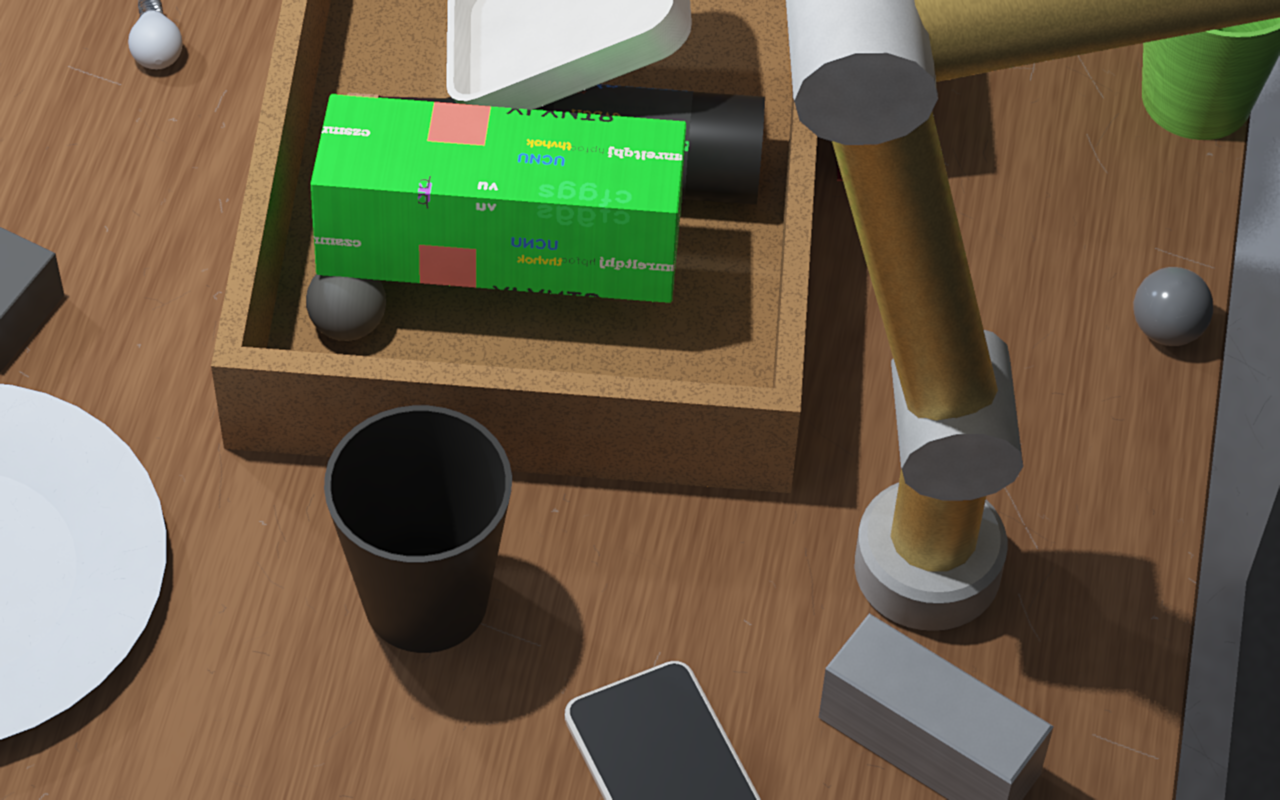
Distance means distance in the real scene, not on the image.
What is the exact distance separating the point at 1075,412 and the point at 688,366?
20.9cm

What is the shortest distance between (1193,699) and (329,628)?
43.07 inches

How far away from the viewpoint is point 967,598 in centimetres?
155.9

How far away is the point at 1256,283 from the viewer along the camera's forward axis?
8.935 ft

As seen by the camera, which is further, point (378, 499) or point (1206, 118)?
point (1206, 118)

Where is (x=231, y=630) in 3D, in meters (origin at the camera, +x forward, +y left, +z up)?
(1.573, 0.207, -0.117)

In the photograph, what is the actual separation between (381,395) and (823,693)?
273mm

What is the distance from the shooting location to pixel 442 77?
178.4 cm

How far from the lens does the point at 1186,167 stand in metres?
1.762

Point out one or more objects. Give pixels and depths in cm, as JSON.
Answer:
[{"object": "ball", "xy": [1173, 306], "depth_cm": 165.7}, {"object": "bulb", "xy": [154, 37], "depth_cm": 176.3}]

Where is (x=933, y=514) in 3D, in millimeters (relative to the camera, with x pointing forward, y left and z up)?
(1520, -144, -56)

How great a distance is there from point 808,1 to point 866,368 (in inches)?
17.77

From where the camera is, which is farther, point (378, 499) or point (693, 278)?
point (693, 278)

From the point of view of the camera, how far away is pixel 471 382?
1573 millimetres

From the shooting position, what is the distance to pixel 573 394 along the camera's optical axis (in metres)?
1.571

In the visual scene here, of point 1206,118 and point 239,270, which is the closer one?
point 239,270

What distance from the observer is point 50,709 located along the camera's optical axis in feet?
5.003

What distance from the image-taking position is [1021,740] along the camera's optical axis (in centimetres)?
148.9
